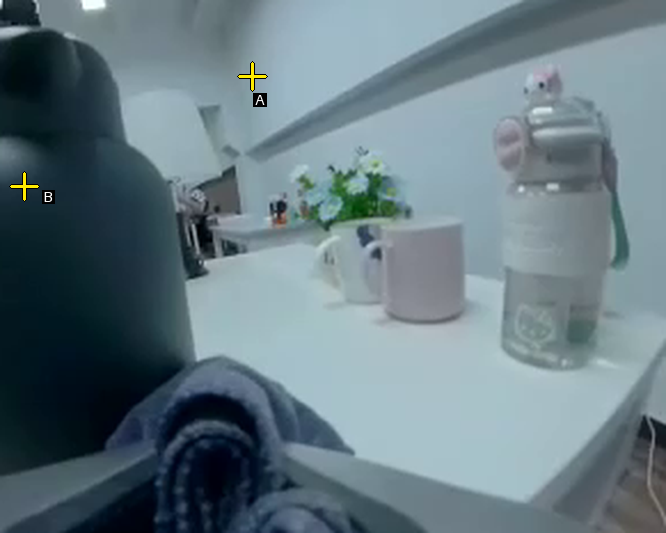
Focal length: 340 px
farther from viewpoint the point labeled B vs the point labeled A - The point labeled A
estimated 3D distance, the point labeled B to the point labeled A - 389.4 cm
